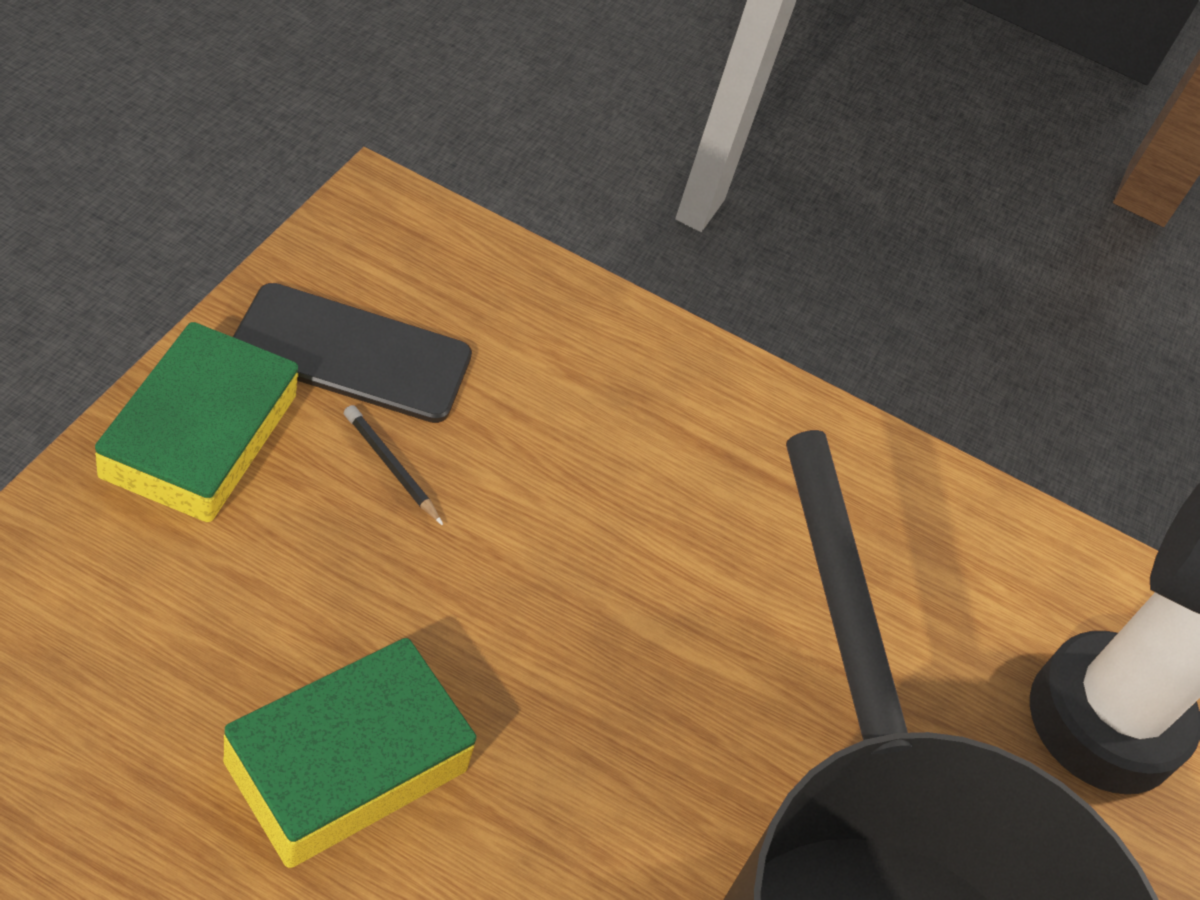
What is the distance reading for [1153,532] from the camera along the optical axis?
213.7 centimetres

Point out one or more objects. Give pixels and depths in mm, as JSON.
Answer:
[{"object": "sponge", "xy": [197, 421], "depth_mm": 856}]

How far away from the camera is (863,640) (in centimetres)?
74.0

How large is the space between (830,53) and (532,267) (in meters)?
1.841

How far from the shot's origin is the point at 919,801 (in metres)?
0.771

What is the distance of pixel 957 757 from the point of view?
28.96 inches

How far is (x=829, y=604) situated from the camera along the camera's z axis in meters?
0.758

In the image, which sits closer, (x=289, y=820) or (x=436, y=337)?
(x=289, y=820)

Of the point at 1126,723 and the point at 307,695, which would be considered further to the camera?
the point at 1126,723

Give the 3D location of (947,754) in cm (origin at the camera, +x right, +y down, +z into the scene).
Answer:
(17.1, 15.0, 73.5)

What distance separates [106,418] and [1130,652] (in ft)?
1.965

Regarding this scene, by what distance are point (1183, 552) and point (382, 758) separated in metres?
0.413

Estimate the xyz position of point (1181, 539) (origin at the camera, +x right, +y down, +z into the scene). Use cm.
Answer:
(29.7, 4.6, 76.3)

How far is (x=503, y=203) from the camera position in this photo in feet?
7.500

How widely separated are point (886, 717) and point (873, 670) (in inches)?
0.94

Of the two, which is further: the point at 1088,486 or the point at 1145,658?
the point at 1088,486

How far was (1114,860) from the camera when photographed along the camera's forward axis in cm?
71.3

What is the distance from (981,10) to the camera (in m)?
2.907
